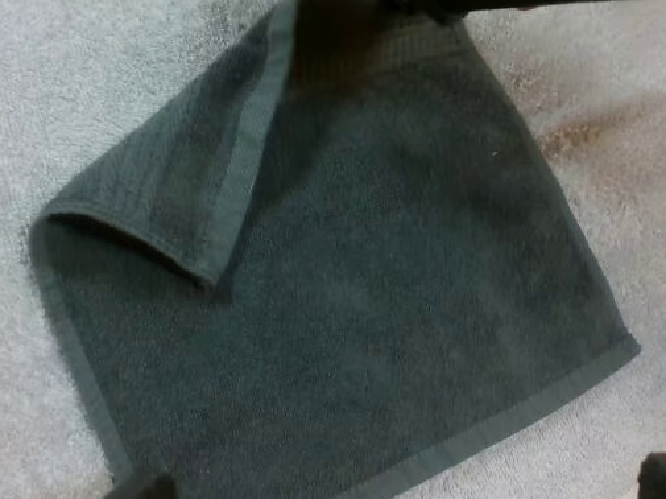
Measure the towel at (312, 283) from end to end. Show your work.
Actual span ≈ 23.3 cm
Edge pixels: (201, 75), (418, 483)
Span in pixels = √((418 - 201)² + (483 - 75)²) = 462 px
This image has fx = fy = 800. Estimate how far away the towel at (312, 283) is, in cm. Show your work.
Depth = focal length × actual span / span in pixels = 800 × 23.3 / 462 = 40.3 cm
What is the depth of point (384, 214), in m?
0.426
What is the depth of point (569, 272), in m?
0.461
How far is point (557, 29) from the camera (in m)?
0.510
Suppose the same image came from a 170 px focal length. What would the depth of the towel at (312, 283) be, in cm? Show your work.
Depth = focal length × actual span / span in pixels = 170 × 23.3 / 462 = 8.6 cm
